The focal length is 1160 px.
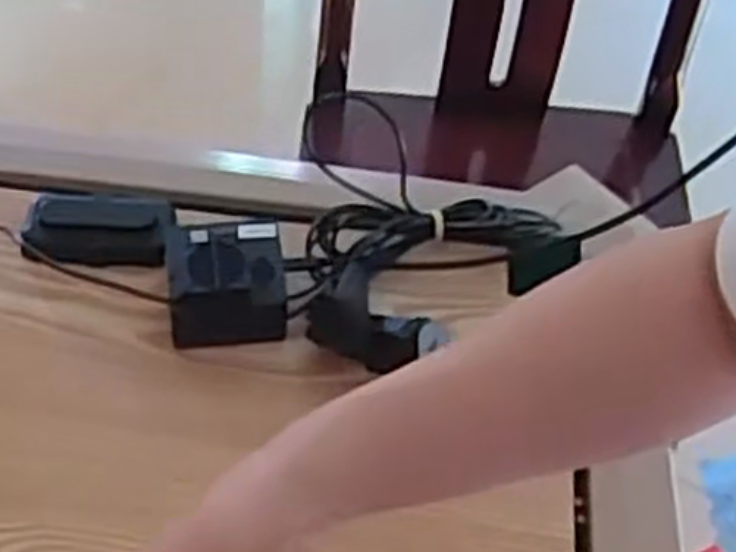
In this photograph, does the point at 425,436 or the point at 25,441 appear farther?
the point at 25,441

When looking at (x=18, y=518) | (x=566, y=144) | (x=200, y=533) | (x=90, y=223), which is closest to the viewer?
(x=200, y=533)

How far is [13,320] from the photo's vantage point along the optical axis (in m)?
0.769

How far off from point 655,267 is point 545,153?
1.025 metres

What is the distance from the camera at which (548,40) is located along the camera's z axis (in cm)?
140.1

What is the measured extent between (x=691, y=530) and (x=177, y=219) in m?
0.593

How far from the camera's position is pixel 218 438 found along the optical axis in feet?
2.391

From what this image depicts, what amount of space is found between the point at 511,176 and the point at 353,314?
0.802 metres

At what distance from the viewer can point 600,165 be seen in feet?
4.917

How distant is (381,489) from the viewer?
476 mm

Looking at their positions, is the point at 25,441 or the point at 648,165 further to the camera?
the point at 648,165

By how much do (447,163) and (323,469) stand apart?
3.381 feet

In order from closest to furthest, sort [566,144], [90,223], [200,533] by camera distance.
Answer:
[200,533]
[90,223]
[566,144]

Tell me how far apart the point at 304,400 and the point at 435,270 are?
133 millimetres

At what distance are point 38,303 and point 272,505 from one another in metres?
0.381

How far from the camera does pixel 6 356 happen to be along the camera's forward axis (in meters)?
0.752

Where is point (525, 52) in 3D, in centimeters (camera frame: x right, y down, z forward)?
(18.3, -26.4, 140.8)

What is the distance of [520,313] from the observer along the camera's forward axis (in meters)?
0.477

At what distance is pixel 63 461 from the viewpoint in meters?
0.705

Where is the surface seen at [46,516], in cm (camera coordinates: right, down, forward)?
(-19.4, 14.5, 68.3)

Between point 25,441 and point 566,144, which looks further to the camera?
point 566,144

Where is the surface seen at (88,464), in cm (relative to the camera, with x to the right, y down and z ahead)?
(-17.3, 11.8, 70.6)

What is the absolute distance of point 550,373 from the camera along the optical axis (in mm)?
480
